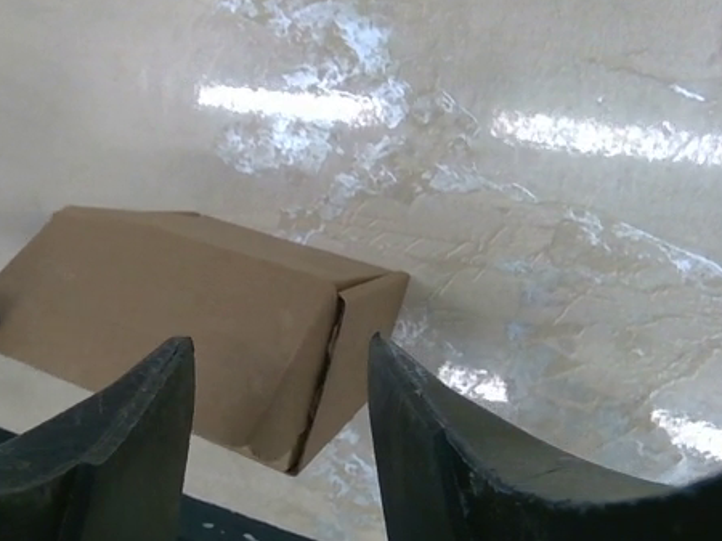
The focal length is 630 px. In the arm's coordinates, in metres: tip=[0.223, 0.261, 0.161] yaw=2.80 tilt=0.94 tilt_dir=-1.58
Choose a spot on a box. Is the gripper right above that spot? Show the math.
Box: at (279, 313)
Where the gripper would land: (339, 332)
Error right in the image ≈ -0.015 m
Error up in the image ≈ 0.006 m
Image right, in the arm's axes = (cos(yaw), sin(yaw)) = (cos(2.80), sin(2.80)) = (-0.942, 0.335)
Image up, in the arm's axes = (-sin(yaw), cos(yaw)) = (-0.335, -0.942)
Move = error right × image right + error up × image up = -0.015 × (-0.942, 0.335) + 0.006 × (-0.335, -0.942) = (0.012, -0.011) m
New position = tip + move = (0.223, 0.261) + (0.012, -0.011) = (0.235, 0.250) m
Distance to move = √(0.012² + (-0.011)²) = 0.016 m
Lined up (within 0.02 m)? 0.016 < 0.02, so yes
